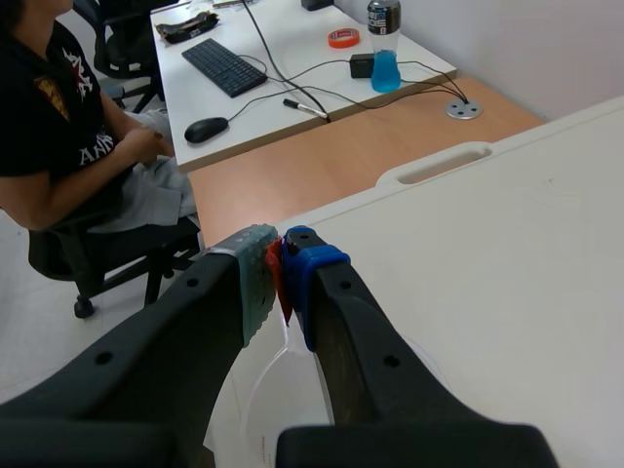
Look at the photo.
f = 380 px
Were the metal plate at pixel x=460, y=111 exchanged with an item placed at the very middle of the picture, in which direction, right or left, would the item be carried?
right
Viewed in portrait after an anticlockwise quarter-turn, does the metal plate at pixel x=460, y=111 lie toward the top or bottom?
top
